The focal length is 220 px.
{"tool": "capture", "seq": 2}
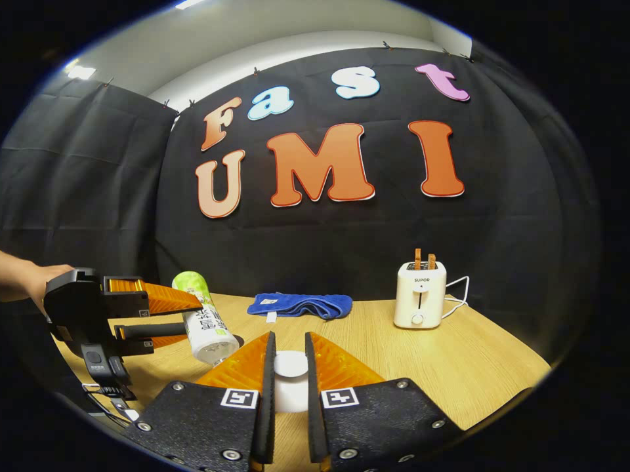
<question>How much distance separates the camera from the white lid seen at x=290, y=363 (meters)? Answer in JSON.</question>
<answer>{"estimate_m": 0.105}</answer>
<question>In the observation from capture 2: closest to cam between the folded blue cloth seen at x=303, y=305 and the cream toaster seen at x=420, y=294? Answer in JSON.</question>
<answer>{"estimate": "cream toaster"}</answer>
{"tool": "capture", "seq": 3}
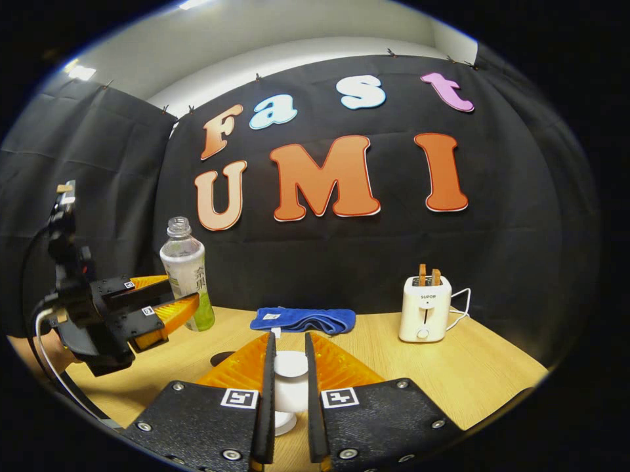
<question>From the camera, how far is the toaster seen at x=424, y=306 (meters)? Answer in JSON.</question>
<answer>{"estimate_m": 0.373}</answer>
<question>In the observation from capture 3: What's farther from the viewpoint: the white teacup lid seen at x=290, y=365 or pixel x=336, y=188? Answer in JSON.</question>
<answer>{"estimate": "pixel x=336, y=188"}</answer>
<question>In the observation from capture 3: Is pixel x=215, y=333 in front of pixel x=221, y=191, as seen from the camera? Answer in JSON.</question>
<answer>{"estimate": true}</answer>
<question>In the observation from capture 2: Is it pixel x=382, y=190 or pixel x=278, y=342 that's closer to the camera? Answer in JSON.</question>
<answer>{"estimate": "pixel x=278, y=342"}</answer>
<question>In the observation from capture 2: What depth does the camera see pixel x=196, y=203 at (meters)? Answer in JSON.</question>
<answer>{"estimate_m": 0.792}</answer>
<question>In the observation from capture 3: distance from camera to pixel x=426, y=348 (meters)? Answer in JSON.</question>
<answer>{"estimate_m": 0.355}</answer>
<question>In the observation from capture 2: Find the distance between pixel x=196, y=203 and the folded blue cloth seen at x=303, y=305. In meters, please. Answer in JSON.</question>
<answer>{"estimate_m": 0.656}</answer>
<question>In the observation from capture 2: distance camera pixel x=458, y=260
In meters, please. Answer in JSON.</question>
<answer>{"estimate_m": 0.515}</answer>
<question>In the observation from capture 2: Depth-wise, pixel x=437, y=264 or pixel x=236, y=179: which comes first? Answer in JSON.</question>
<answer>{"estimate": "pixel x=437, y=264"}</answer>
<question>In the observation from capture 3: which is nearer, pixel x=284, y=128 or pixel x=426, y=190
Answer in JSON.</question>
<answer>{"estimate": "pixel x=426, y=190"}</answer>
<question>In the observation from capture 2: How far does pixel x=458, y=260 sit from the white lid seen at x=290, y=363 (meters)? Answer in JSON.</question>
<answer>{"estimate_m": 0.602}</answer>
